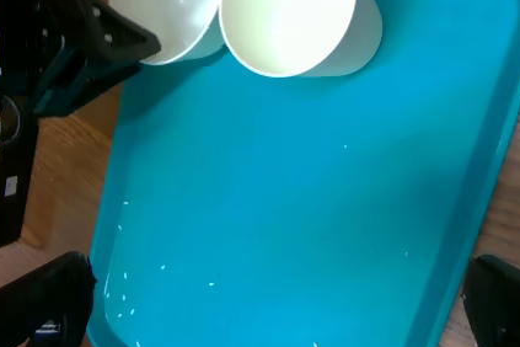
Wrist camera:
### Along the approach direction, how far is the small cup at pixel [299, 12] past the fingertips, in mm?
127 mm

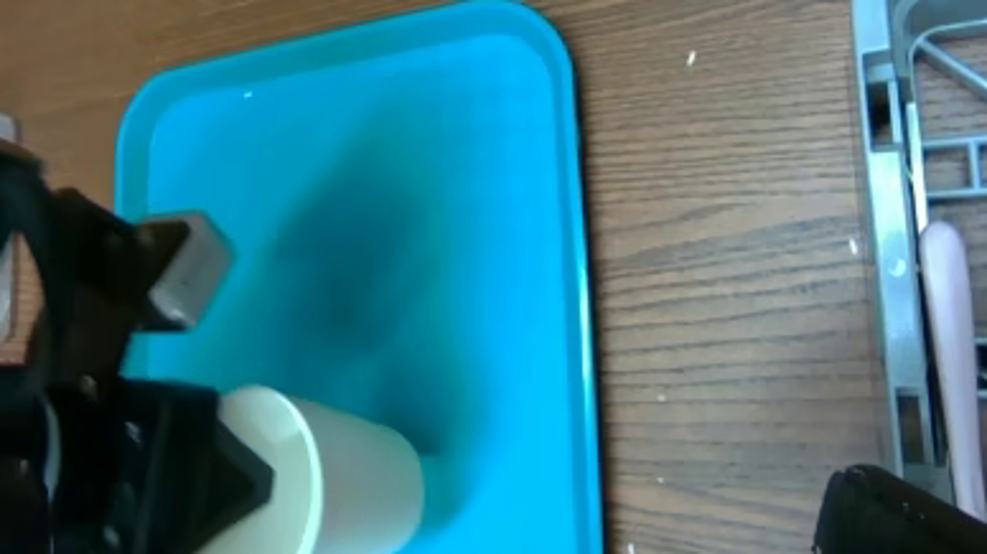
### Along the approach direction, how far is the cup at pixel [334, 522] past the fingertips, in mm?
153 mm

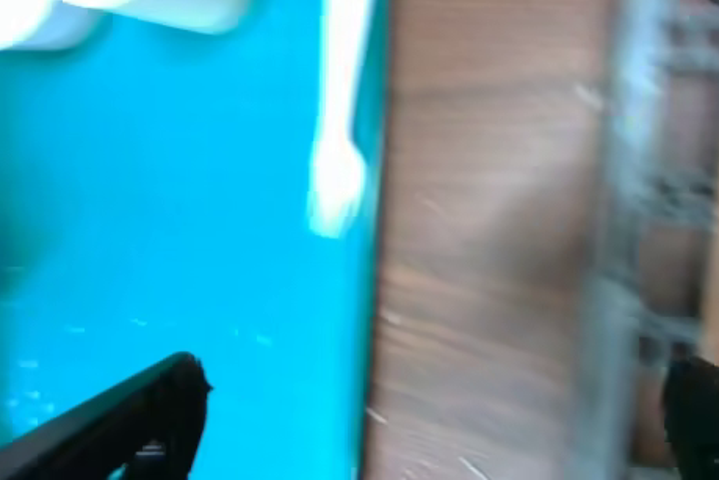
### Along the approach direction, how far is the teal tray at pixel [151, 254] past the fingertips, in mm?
211 mm

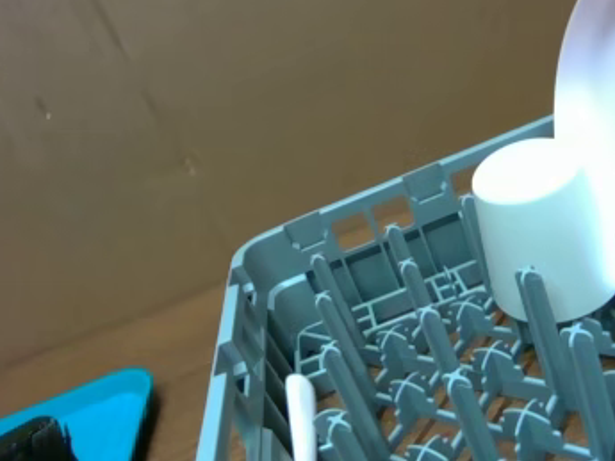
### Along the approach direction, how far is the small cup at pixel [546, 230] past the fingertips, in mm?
199 mm

